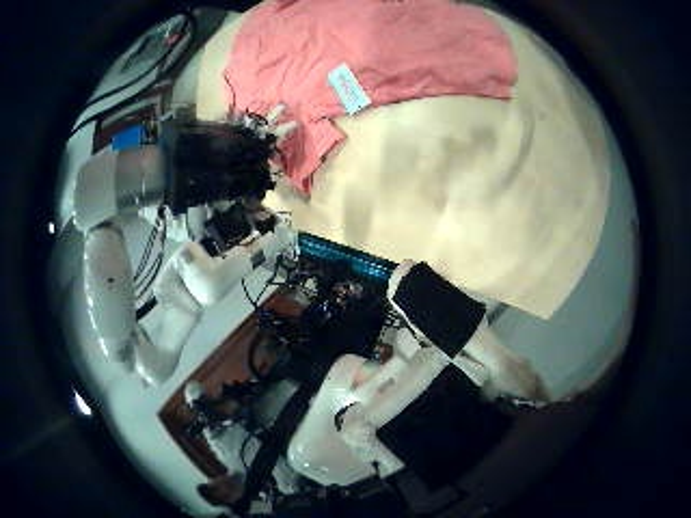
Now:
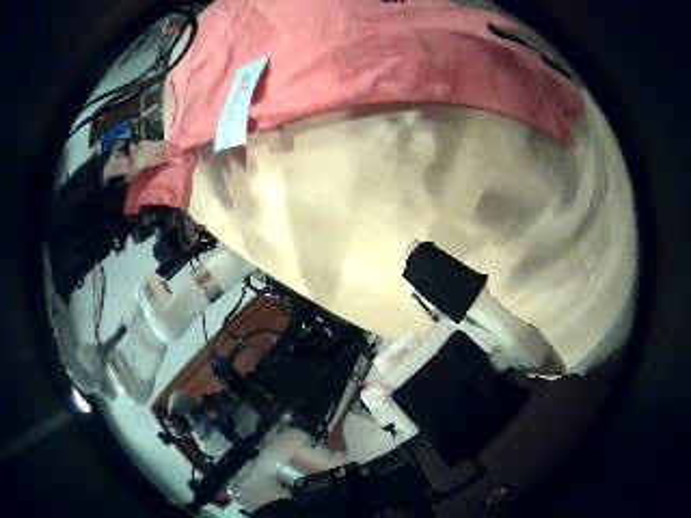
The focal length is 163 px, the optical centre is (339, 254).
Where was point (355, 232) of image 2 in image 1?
[393, 176]
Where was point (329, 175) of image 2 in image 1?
[378, 144]
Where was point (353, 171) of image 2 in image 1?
[392, 141]
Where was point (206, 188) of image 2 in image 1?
hidden
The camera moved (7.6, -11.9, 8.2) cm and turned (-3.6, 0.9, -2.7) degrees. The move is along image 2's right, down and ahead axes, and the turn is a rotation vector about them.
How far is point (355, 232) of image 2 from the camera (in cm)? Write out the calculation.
Same point in image 1: (393, 176)
Lens distortion: too large to triangulate
Depth ~ 15.7 cm
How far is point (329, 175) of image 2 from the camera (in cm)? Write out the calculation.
Same point in image 1: (378, 144)
Lens distortion: too large to triangulate
Depth ~ 13.6 cm
